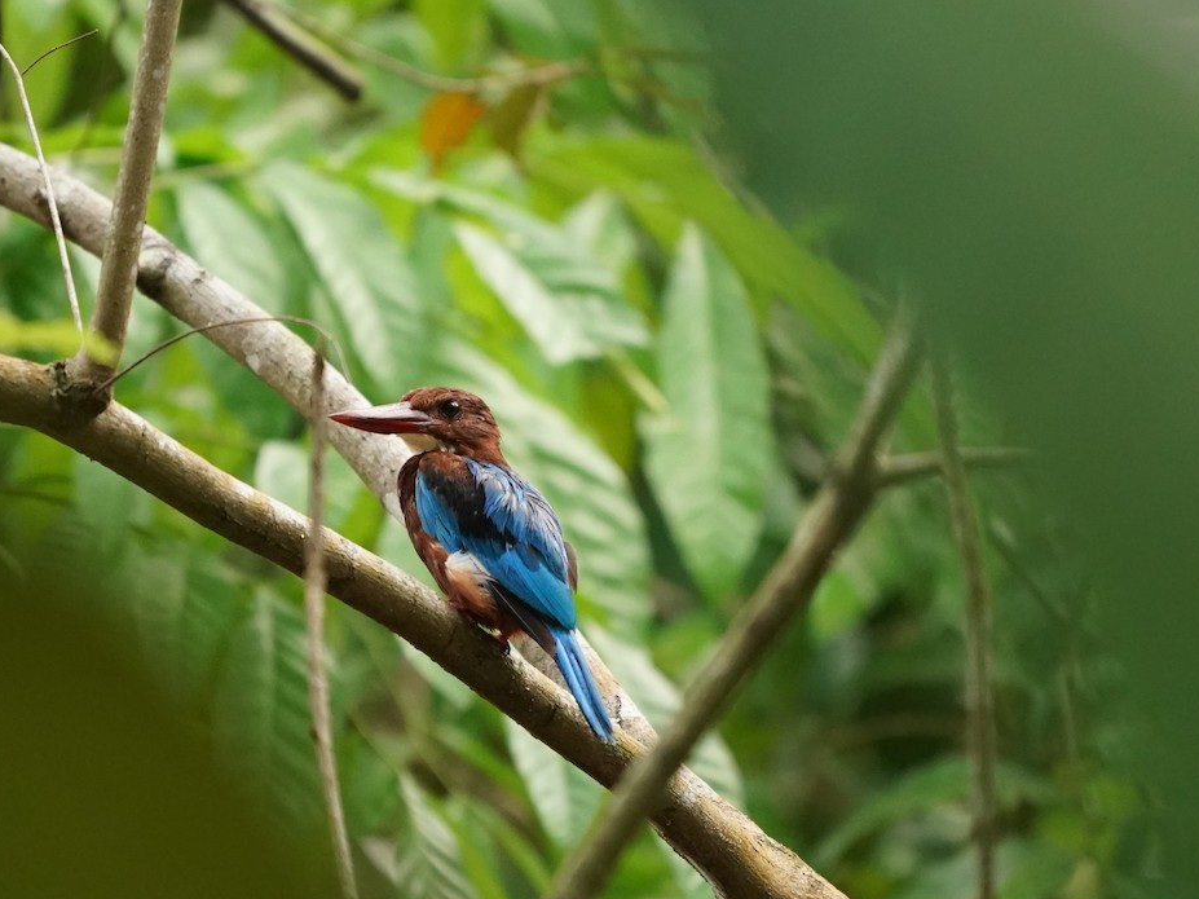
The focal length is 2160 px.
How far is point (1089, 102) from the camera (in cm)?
49.1
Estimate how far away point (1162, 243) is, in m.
0.49
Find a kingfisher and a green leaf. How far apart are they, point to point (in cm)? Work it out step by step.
Kingfisher: at (485, 530), depth ≈ 113.8 cm
Green leaf: at (710, 419), depth ≈ 150.7 cm
Offset in the image plane ≈ 17.4 cm
Depth offset = 150.7 - 113.8 = 36.9 cm
Distance = sqrt(offset in the image plane^2 + depth offset^2) = sqrt(17.4^2 + 36.9^2) = 40.8 cm
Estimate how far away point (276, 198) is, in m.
1.41
